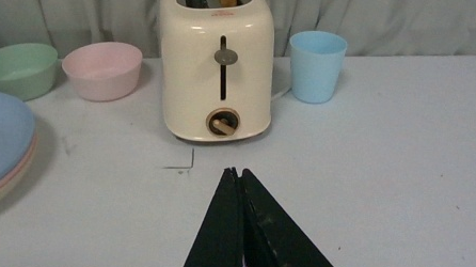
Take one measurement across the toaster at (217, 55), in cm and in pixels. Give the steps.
Physical span ≈ 12.4 cm
Opposite edges: (161, 55), (272, 55)
Apparent span = 272 - 161 = 111 px
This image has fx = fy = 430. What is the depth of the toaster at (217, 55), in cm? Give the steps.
Distance from the camera = focal length · physical span / apparent span = 430 · 12.4 / 111 = 48.0 cm
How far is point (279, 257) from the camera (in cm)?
7.0
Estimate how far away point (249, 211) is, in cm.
8.1
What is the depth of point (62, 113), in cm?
58.5
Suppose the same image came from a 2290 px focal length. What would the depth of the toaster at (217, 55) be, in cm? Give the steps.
Distance from the camera = focal length · physical span / apparent span = 2290 · 12.4 / 111 = 255.8 cm
